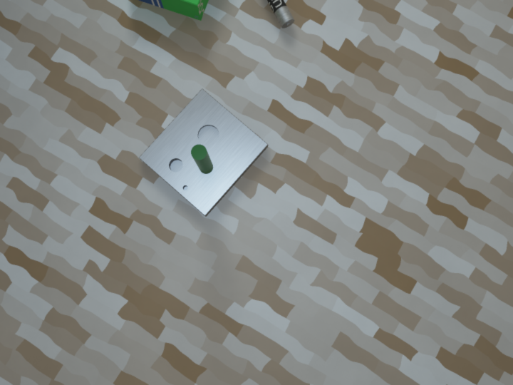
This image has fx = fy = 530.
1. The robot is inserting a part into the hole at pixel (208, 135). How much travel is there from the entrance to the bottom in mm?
Approx. 4 mm.
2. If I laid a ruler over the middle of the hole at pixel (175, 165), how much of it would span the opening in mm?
Approx. 13 mm.
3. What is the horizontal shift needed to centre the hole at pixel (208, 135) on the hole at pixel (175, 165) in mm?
Approx. 42 mm.
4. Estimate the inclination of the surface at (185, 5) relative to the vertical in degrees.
Approx. 1°.
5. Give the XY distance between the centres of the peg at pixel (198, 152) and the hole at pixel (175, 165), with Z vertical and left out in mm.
Approx. 29 mm.
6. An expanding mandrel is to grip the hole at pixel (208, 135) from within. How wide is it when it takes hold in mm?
Approx. 20 mm.
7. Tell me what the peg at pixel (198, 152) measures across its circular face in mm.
Approx. 13 mm.
